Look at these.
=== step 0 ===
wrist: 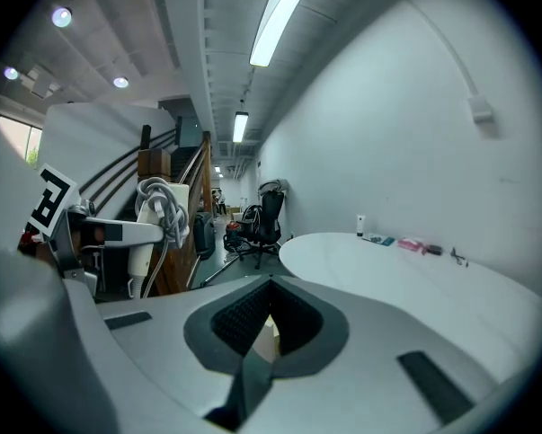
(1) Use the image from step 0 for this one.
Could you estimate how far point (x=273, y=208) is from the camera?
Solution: ~1.72 m
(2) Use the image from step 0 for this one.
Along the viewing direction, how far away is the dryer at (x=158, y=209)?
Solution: ~0.15 m
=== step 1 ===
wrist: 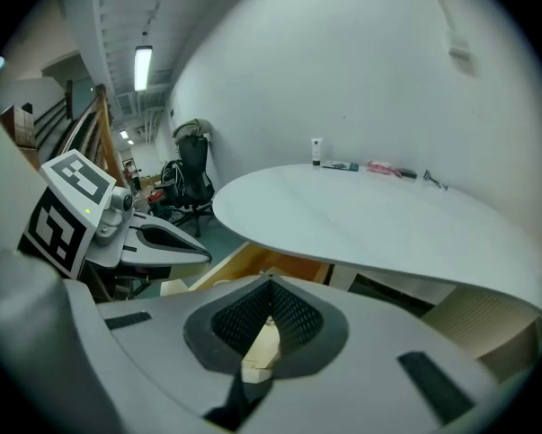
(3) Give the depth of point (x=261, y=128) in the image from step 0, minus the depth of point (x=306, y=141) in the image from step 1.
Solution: 2.00 m
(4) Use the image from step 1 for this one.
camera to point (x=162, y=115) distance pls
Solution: ~2.49 m
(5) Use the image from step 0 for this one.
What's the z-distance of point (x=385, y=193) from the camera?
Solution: ~0.61 m
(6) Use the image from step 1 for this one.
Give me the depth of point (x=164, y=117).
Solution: ~2.42 m
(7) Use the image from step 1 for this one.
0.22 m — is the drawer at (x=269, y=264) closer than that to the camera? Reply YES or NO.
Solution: NO
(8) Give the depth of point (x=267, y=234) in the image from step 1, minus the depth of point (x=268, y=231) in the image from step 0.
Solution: -1.55 m
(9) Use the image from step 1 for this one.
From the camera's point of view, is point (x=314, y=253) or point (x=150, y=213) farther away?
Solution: Point (x=150, y=213)
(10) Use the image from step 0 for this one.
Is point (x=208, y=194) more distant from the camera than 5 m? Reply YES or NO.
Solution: NO
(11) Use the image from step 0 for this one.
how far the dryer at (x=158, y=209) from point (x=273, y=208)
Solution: ~1.58 m
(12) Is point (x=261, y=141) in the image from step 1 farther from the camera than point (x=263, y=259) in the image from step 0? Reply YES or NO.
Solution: NO
